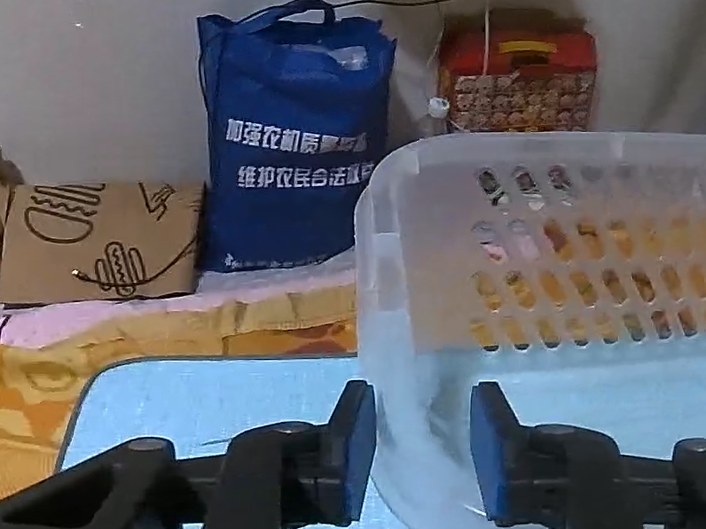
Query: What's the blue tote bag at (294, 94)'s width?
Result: 0.246 m
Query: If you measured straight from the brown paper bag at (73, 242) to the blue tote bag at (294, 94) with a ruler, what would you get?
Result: 0.406 m
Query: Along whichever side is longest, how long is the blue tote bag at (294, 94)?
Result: 0.383 m
